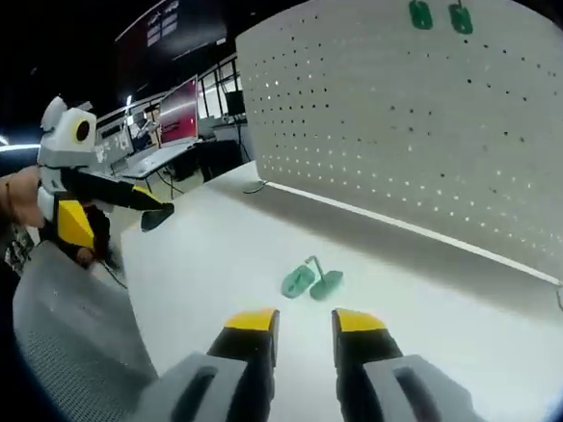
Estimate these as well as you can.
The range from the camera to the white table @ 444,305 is 15.3 cm.
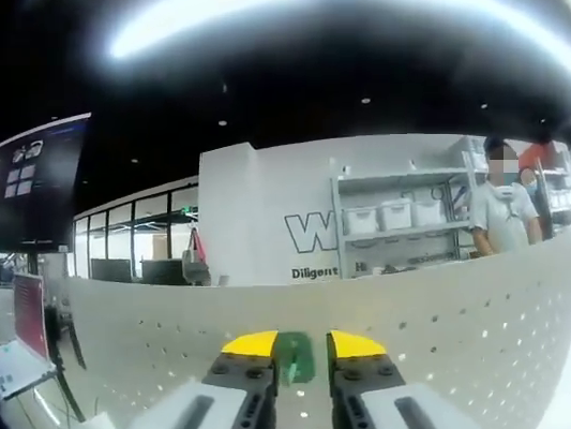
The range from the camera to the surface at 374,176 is 203.2 cm.
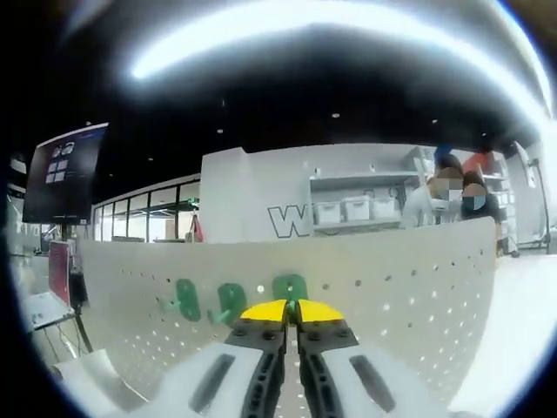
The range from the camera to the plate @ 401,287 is 12.3 cm.
